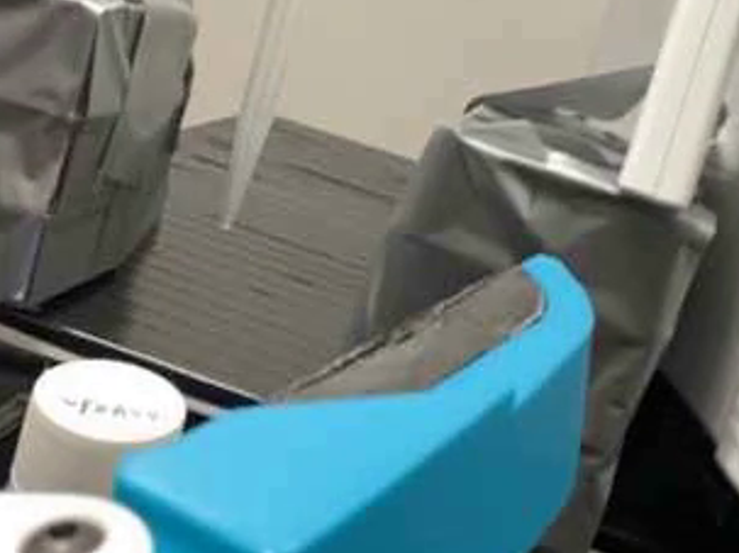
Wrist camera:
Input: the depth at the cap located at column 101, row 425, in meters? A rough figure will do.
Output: Roughly 0.29 m
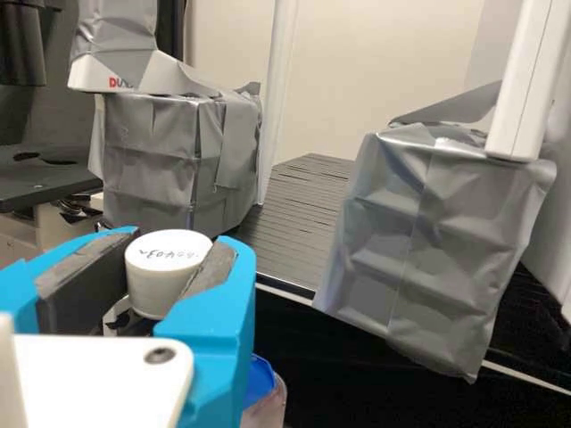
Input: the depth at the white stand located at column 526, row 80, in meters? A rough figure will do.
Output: Roughly 0.16 m
